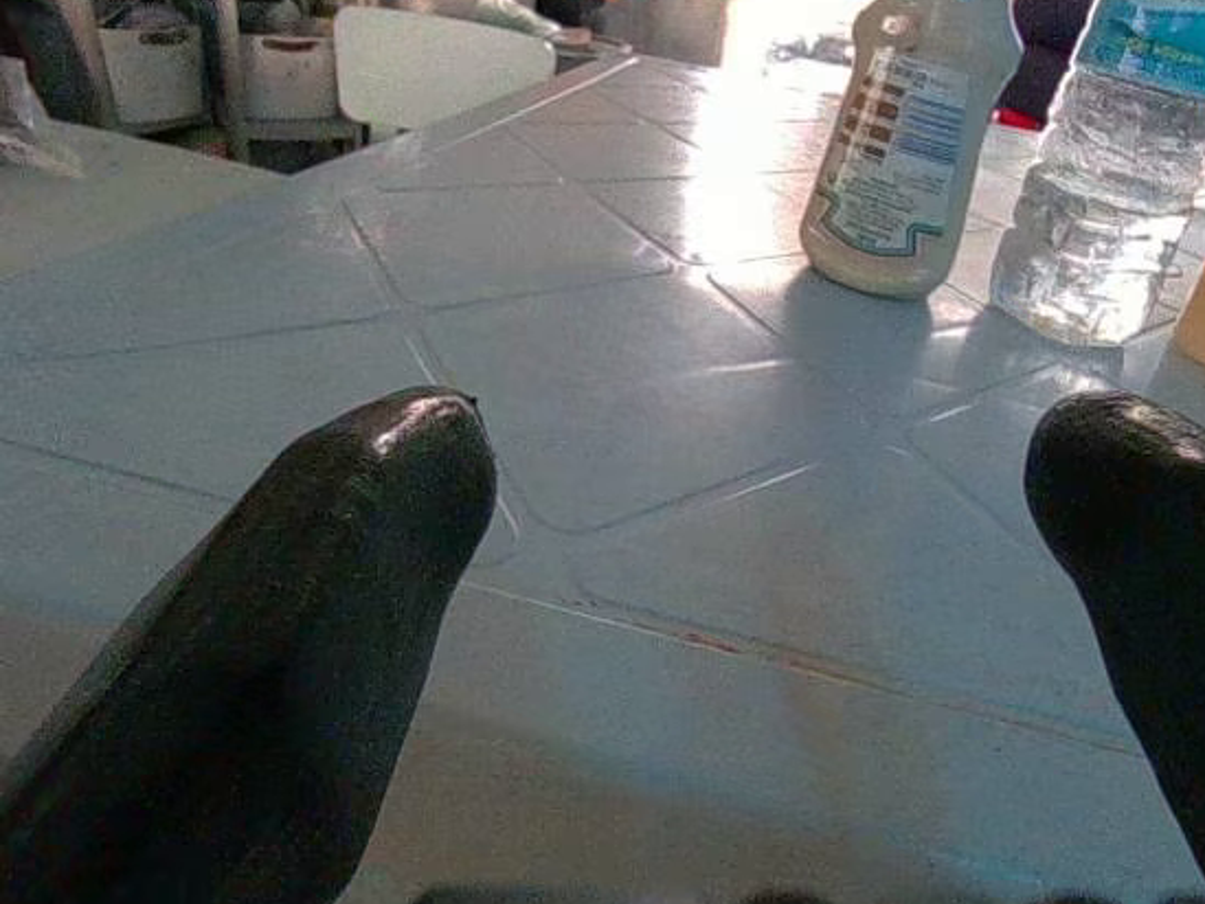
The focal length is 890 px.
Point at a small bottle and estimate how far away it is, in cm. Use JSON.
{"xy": [909, 91], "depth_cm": 29.8}
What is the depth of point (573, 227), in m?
0.344
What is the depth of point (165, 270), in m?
0.247
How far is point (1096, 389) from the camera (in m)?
0.298
